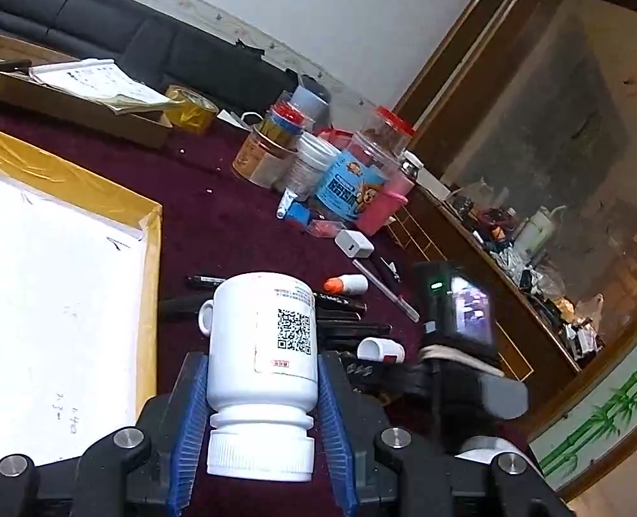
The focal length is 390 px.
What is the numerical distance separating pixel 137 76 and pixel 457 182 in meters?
1.449

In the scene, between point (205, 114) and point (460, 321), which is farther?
point (205, 114)

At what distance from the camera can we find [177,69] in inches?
54.62

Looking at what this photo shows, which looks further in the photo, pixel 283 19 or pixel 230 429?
pixel 283 19

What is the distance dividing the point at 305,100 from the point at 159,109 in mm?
312

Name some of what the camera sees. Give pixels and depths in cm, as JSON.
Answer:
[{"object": "white plastic pill bottle", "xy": [265, 354], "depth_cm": 10.6}, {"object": "tray", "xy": [153, 290], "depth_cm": 24.4}]

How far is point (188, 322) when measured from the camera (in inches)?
11.97

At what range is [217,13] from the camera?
149.8 cm

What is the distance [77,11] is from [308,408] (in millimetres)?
1648

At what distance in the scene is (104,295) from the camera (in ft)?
0.843

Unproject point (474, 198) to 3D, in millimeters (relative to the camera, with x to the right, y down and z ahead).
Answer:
(681, -258, 1606)

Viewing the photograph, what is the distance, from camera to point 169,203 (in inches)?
16.83

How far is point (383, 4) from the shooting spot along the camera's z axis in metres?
1.664

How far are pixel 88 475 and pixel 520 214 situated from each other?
5.247 feet

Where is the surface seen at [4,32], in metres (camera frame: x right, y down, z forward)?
(-1.129, -0.871, 0.941)

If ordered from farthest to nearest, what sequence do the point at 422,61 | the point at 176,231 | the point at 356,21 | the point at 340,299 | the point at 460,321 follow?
1. the point at 422,61
2. the point at 356,21
3. the point at 340,299
4. the point at 176,231
5. the point at 460,321

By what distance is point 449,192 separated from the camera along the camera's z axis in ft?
5.374

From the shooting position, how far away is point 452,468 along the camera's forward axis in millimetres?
74
